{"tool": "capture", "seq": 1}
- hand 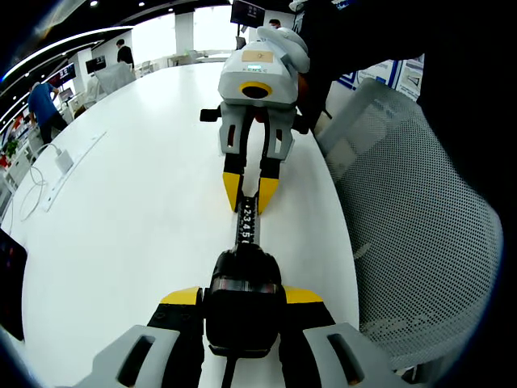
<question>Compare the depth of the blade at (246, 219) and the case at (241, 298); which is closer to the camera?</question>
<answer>the case</answer>
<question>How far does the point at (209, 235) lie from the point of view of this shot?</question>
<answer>19.5 centimeters</answer>
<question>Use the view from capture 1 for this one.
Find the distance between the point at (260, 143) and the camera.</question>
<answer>31.3 centimeters</answer>
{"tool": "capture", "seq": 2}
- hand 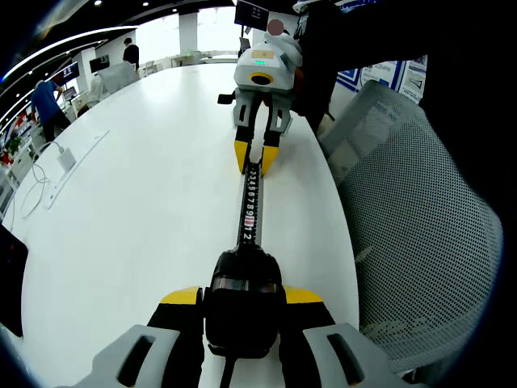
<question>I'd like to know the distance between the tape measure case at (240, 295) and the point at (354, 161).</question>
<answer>31.1 centimeters</answer>
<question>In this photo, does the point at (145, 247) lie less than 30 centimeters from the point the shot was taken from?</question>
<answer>yep</answer>
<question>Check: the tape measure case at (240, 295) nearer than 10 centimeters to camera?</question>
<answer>yep</answer>
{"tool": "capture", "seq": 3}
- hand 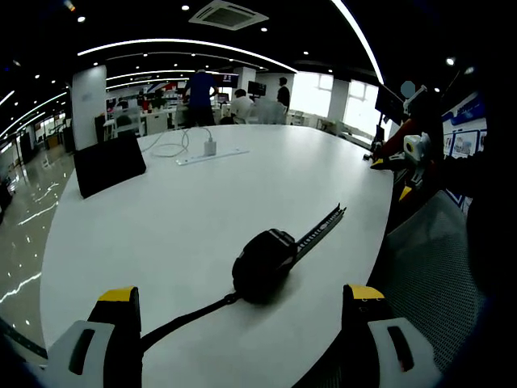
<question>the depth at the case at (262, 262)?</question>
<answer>17.0 centimeters</answer>
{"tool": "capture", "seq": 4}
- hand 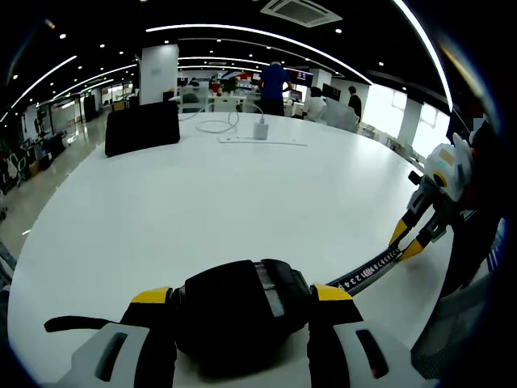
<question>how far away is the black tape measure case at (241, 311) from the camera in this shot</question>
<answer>6.2 centimeters</answer>
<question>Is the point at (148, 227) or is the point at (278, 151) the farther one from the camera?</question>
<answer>the point at (278, 151)</answer>
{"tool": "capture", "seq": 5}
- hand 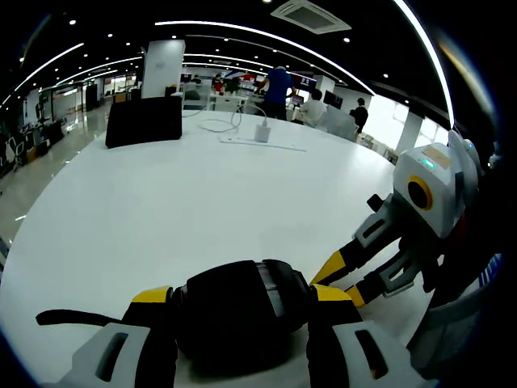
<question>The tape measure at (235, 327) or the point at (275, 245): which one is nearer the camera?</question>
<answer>the tape measure at (235, 327)</answer>
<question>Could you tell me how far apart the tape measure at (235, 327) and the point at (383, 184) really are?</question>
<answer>72.1 centimeters</answer>
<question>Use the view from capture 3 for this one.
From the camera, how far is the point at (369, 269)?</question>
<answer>25.1 centimeters</answer>
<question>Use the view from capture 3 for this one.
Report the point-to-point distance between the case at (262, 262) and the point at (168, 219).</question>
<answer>22.8 centimeters</answer>
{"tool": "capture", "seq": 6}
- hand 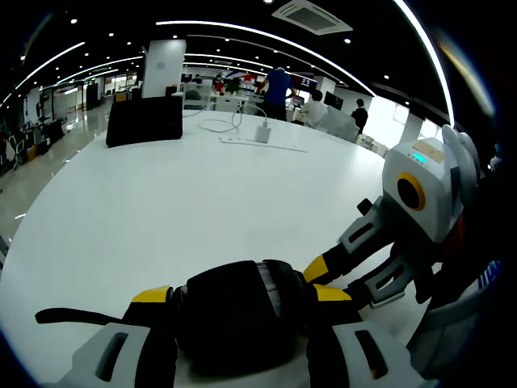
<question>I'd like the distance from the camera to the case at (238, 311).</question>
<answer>6.2 centimeters</answer>
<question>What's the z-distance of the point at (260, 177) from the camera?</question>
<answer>33.2 centimeters</answer>
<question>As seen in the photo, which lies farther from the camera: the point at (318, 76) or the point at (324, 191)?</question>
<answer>the point at (318, 76)</answer>
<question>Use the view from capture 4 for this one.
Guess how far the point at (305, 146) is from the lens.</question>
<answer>54.2 centimeters</answer>
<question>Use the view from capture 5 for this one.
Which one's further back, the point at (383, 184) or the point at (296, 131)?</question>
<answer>the point at (296, 131)</answer>
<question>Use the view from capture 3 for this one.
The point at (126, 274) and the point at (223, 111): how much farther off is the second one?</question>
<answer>323.9 centimeters</answer>
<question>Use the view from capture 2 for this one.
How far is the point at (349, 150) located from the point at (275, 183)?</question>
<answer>18.5 centimeters</answer>
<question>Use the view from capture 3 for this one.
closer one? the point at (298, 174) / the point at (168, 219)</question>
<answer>the point at (168, 219)</answer>
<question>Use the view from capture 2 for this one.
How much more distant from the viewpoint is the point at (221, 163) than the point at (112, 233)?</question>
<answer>9.2 centimeters</answer>
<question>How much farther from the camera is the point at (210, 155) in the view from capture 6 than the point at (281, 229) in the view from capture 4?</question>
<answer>15.3 centimeters</answer>
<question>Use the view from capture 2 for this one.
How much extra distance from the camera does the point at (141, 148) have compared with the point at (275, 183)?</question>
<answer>4.2 centimeters</answer>
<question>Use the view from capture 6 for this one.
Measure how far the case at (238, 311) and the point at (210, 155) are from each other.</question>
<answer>35.6 centimeters</answer>
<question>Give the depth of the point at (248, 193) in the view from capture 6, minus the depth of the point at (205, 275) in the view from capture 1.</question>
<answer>11.4 centimeters</answer>
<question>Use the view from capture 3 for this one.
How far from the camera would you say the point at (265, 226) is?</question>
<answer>33.0 centimeters</answer>
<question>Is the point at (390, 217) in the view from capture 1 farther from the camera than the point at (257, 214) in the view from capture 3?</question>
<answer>nope</answer>
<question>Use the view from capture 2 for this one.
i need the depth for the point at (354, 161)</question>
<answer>27.5 centimeters</answer>
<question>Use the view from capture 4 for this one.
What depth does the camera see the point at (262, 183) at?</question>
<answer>30.6 centimeters</answer>
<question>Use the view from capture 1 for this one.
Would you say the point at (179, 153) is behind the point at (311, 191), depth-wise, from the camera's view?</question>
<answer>yep</answer>
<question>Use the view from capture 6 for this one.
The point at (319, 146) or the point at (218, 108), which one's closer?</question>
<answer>the point at (319, 146)</answer>
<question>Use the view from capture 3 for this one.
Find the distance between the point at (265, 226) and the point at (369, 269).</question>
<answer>22.5 centimeters</answer>
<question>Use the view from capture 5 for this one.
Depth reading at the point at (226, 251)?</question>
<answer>18.3 centimeters</answer>
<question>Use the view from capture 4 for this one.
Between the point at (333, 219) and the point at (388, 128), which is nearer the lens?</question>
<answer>the point at (333, 219)</answer>
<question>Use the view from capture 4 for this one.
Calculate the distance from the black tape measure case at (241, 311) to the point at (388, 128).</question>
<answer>609.7 centimeters</answer>
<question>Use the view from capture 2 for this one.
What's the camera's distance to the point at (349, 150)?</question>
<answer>29.1 centimeters</answer>
